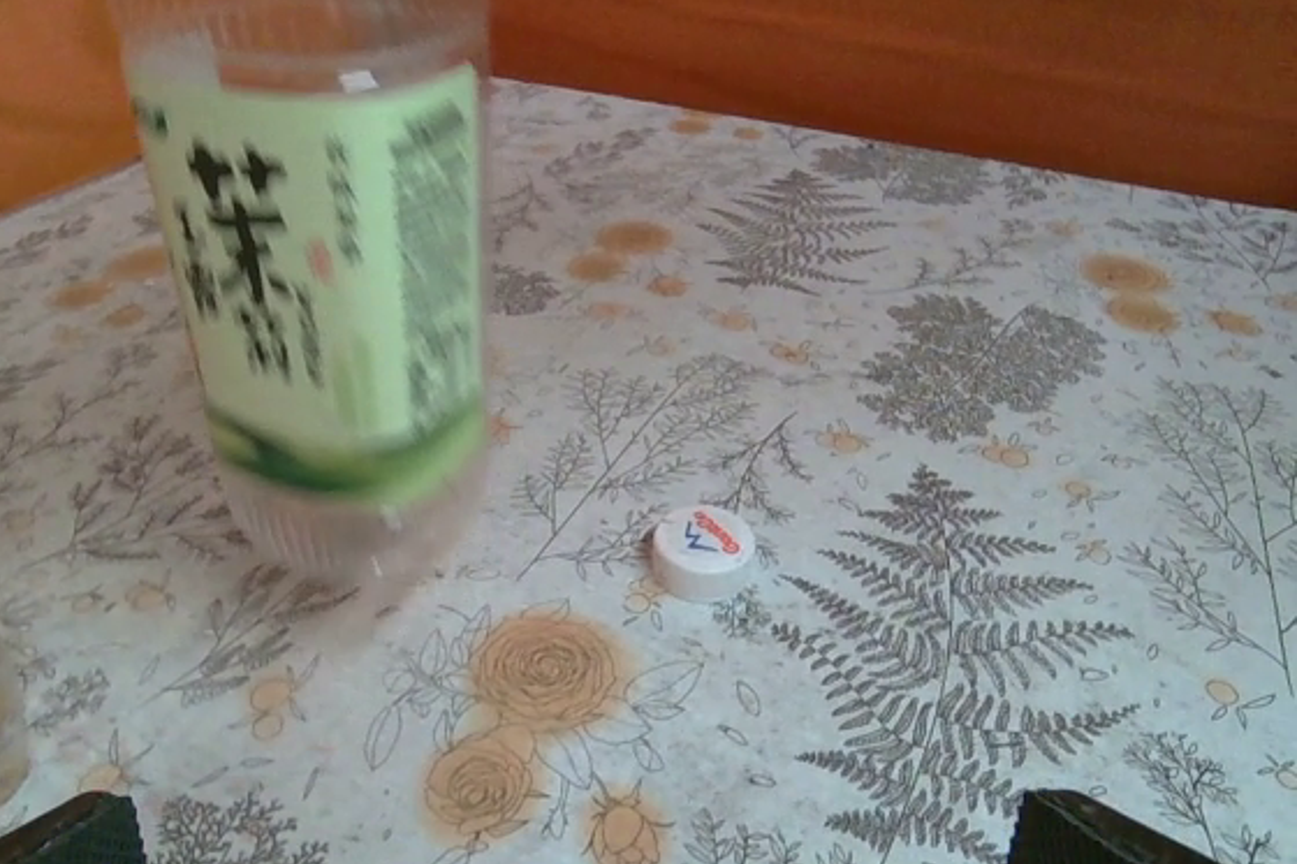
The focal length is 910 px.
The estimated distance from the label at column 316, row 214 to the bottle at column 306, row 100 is 20 mm.
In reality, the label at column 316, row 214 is 63 mm wide.
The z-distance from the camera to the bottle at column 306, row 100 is 154 mm.
